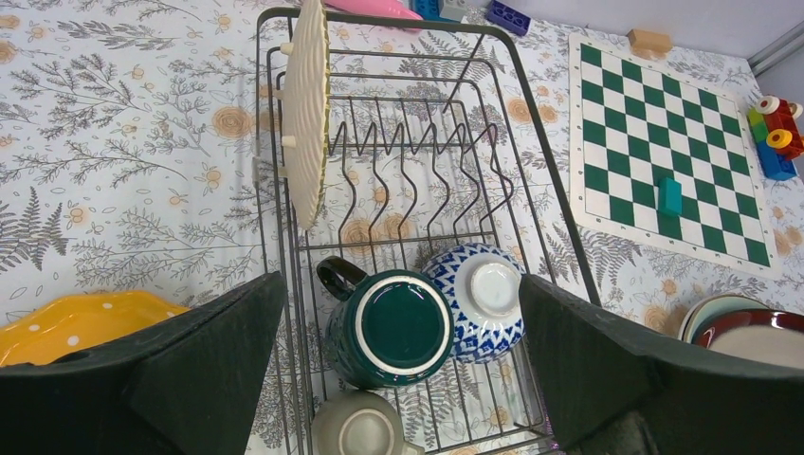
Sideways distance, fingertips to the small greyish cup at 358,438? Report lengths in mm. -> 29 mm left.
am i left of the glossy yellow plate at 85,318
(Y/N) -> N.
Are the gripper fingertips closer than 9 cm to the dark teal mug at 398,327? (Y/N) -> N.
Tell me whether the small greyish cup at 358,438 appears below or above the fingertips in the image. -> Below.
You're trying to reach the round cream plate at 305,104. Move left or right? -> Left.
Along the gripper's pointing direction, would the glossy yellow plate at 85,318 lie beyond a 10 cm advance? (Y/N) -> N.
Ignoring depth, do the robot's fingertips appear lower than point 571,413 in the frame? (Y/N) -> N.
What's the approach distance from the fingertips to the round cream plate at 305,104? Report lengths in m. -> About 0.150 m.
